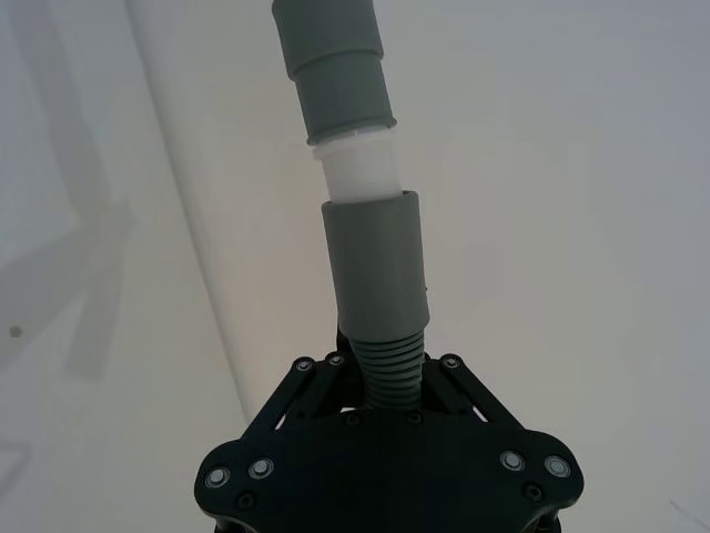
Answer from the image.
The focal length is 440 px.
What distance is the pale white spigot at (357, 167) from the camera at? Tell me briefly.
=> That's 130 mm.
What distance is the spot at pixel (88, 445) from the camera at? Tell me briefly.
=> That's 199 mm.
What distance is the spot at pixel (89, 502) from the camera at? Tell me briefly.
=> That's 197 mm.
